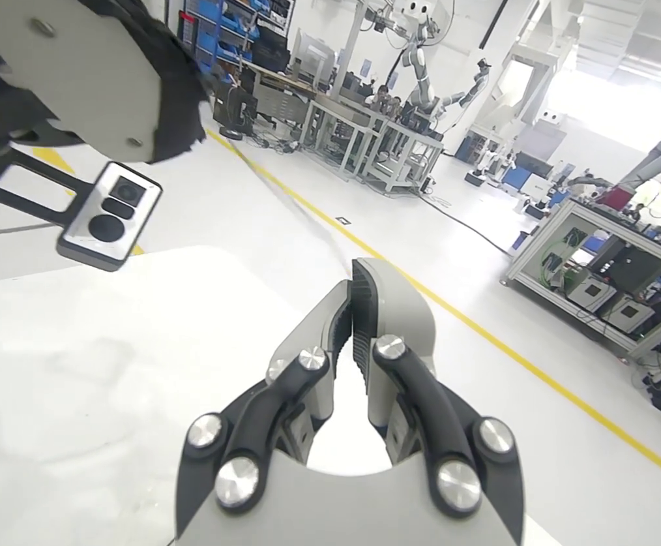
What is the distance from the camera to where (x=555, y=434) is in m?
1.425

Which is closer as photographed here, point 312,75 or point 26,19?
point 26,19

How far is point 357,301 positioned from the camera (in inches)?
4.42

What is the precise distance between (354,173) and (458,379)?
3.059 m

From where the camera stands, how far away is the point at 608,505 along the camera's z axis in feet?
3.889

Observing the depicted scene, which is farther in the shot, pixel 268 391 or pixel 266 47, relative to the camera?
pixel 266 47

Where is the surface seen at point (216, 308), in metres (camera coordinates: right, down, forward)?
(-0.164, 0.052, 0.433)

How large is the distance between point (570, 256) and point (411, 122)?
2420mm

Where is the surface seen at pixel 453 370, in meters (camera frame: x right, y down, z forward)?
(0.688, 0.541, 1.552)

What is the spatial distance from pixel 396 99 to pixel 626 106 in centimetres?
411.9

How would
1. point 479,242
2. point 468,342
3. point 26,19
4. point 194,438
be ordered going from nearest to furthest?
point 194,438 < point 26,19 < point 468,342 < point 479,242

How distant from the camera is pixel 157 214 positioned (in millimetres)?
1733

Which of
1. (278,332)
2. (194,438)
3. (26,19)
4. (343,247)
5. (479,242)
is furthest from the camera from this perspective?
(479,242)

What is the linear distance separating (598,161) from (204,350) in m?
6.590

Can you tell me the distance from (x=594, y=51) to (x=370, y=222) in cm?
539.3

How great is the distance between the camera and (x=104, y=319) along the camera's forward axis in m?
0.358

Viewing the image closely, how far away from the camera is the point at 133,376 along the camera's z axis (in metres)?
0.317

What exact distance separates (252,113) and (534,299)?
150.07 inches

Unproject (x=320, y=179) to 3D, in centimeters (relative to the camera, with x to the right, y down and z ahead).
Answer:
(-9.9, -106.6, 336.2)

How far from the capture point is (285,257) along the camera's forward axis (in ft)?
6.124

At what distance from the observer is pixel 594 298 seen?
2.513m

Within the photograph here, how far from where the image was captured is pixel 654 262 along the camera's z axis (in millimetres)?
2301
